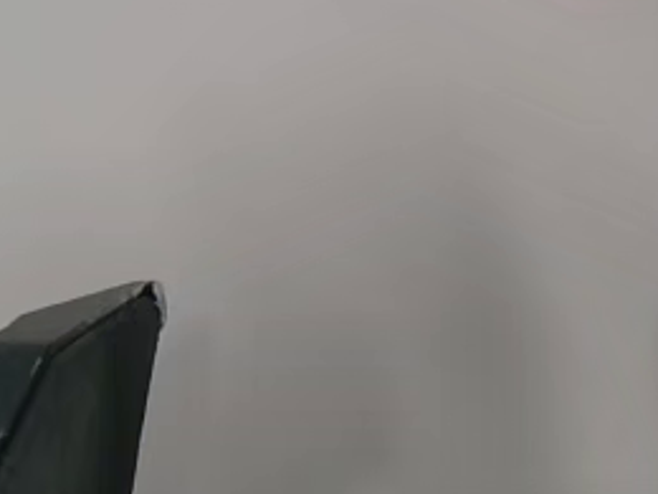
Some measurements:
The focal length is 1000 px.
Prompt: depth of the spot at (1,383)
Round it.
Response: Depth: 7 cm.

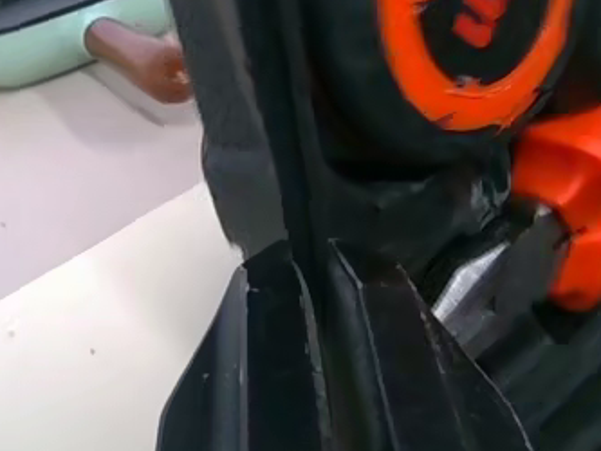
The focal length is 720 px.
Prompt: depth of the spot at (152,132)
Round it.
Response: Depth: 36 cm.

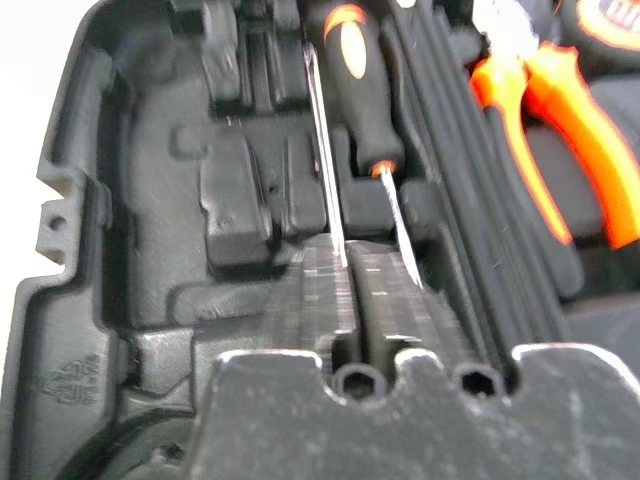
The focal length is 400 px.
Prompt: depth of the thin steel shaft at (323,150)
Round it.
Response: Depth: 15 cm.

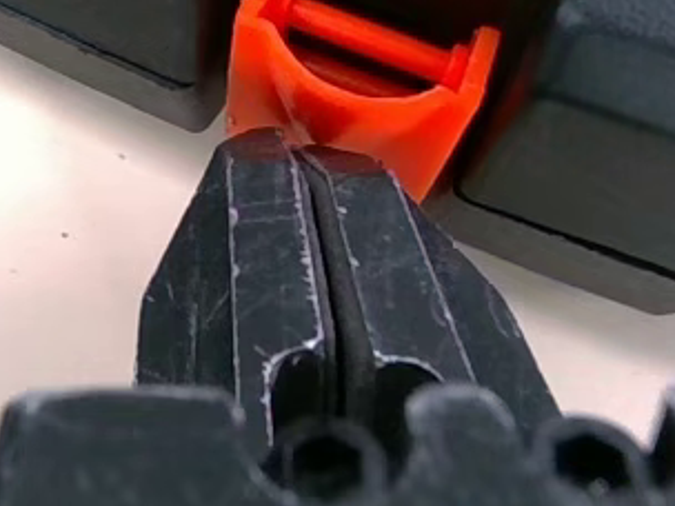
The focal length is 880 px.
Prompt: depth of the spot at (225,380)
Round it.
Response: Depth: 6 cm.

